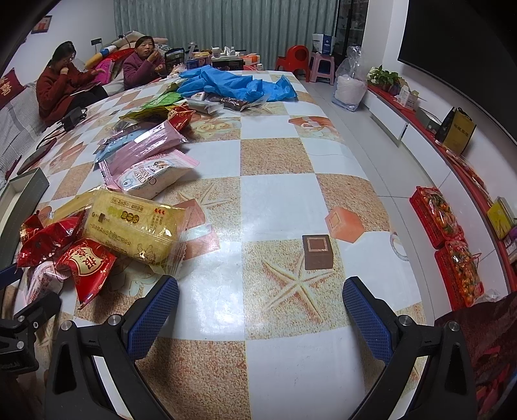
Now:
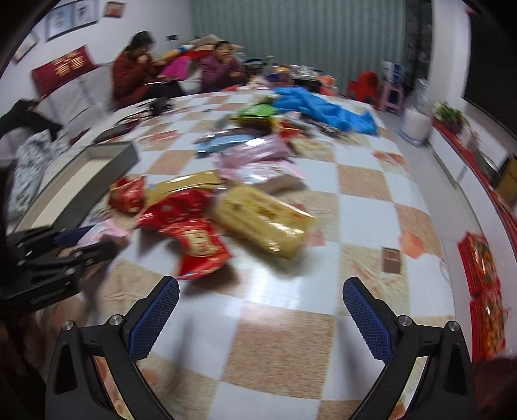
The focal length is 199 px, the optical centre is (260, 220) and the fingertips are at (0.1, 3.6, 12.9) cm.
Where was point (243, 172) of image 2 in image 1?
[126, 176]
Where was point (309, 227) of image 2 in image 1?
[182, 224]
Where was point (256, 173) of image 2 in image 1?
[137, 173]
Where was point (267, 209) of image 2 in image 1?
[130, 212]
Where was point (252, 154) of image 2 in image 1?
[139, 152]
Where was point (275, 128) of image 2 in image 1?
[169, 115]
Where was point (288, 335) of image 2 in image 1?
[189, 370]
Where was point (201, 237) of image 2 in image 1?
[85, 254]
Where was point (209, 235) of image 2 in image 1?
[92, 249]
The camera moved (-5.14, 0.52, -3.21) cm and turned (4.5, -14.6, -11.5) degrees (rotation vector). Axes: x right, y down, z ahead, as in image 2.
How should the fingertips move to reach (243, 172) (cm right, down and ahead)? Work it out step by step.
Match in image 1: (126, 176)
Lens distortion: too large to triangulate
Depth by eye ≈ 19.7 cm
Right of the camera ≈ -1.7 cm
Down from the camera ≈ -5.0 cm
Offset = (right, down, depth) − fingertips = (-1.7, -5.0, 19.7) − (0.1, 3.6, 12.9) = (-1.8, -8.6, 6.8) cm
If I closed now, would that point be between the fingertips? no
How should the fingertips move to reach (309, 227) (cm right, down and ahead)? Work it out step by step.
Match in image 1: (182, 224)
Lens distortion: small
Corrected for the turn = (182, 224) rotated by (-4.5, 14.6, 11.5) degrees = (235, 229)
Disparity in x = 235 − 309 = -74 px
Pixels from centre = 235 − 260 = -25 px
Depth = (focal length × move right − pixels from centre × move ahead) ÷ disparity = (199 × (-5.14) − (-25) × (-3.21)) ÷ (-74) = (-1022.86 − 80.25) ÷ (-74) = -1103.11 ÷ (-74) = 14.9 cm
Right of the camera = (x − centre x) × depth ÷ focal length = (309 − 260) × 14.9 ÷ 199 = 3.7 cm
Down from the camera = (y − centre y) × depth ÷ focal length = (227 − 220) × 14.9 ÷ 199 = 0.5 cm
Offset = (right, down, depth) − fingertips = (3.7, 0.5, 14.9) − (0.1, 3.6, 12.9) = (3.6, -3.1, 2.0) cm
If I closed now, would that point be between the fingertips? no
